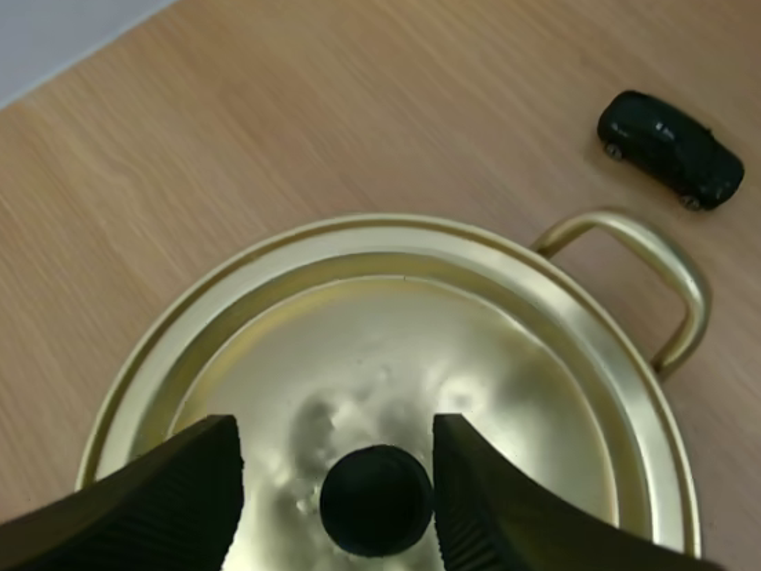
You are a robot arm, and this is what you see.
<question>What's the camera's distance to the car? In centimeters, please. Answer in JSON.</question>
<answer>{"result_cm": 23.6}</answer>
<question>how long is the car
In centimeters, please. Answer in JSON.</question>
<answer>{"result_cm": 6.7}</answer>
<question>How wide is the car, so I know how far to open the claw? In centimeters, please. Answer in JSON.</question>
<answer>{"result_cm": 3.0}</answer>
